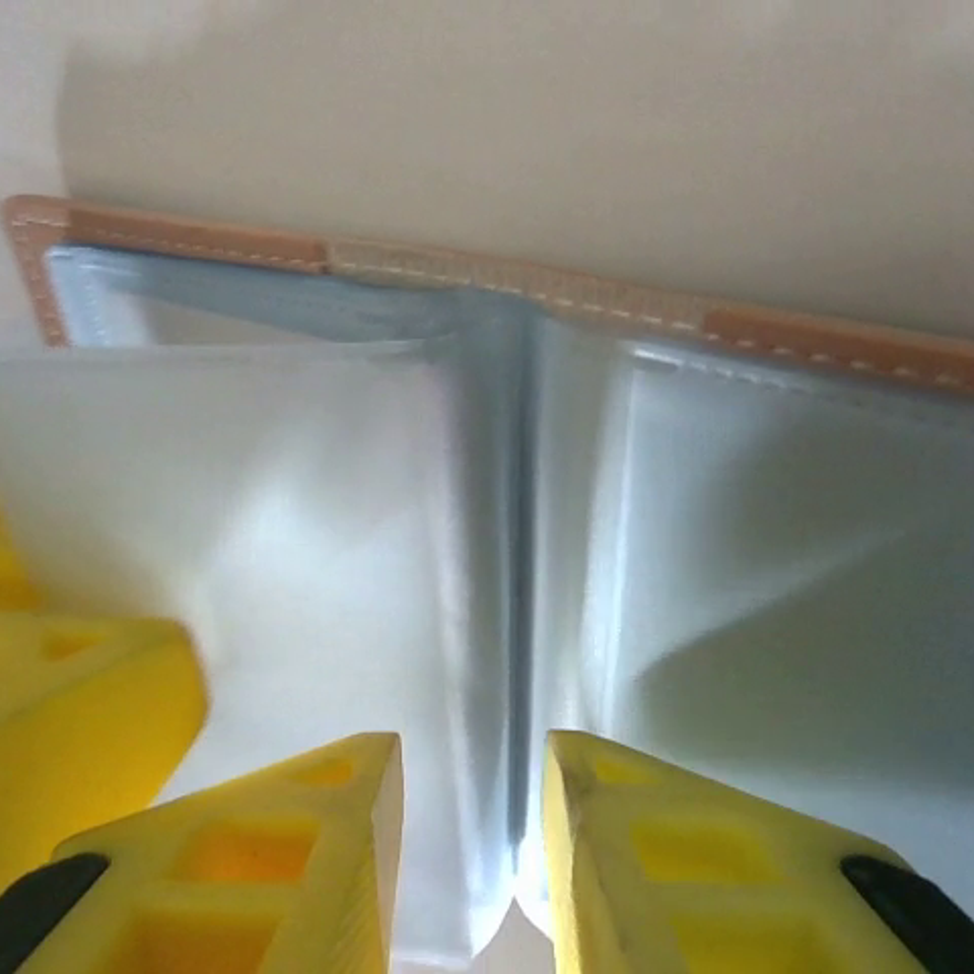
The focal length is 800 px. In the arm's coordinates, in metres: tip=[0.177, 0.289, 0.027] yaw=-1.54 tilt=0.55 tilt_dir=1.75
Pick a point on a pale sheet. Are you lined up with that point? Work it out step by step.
Pale sheet: pixel (183, 508)
Where the gripper would land: (495, 743)
Error right in the picture ≈ -0.031 m
Error up in the picture ≈ 0.031 m
Picture right, in the arm's axes = (cos(yaw), sin(yaw)) = (cos(-1.54), sin(-1.54)) = (0.031, -1.000)
Picture up, in the arm's axes = (-sin(yaw), cos(yaw)) = (1.000, 0.031)
Move = error right · picture right + error up · picture up = -0.031 · (0.031, -1.000) + 0.031 · (1.000, 0.031) = (0.030, 0.032) m
Target = tip + move = (0.177, 0.289) + (0.030, 0.032) = (0.207, 0.321) m
Length of the move = √(0.030² + 0.032²) = 0.044 m
Lined up (within 0.02 m)? 0.044 ≥ 0.02, so no
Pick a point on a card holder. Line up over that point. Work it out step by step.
Card holder: pixel (792, 528)
Where the gripper would land: (495, 743)
Error right in the picture ≈ 0.026 m
Error up in the picture ≈ 0.037 m
Picture right, in the arm's axes = (cos(yaw), sin(yaw)) = (cos(-1.54), sin(-1.54)) = (0.031, -1.000)
Picture up, in the arm's axes = (-sin(yaw), cos(yaw)) = (1.000, 0.031)
Move = error right · picture right + error up · picture up = 0.026 · (0.031, -1.000) + 0.037 · (1.000, 0.031) = (0.038, -0.025) m
Target = tip + move = (0.177, 0.289) + (0.038, -0.025) = (0.215, 0.264) m
Length of the move = √(0.038² + (-0.025)²) = 0.045 m
Lined up to begin with (within 0.02 m)? 0.045 ≥ 0.02, so no
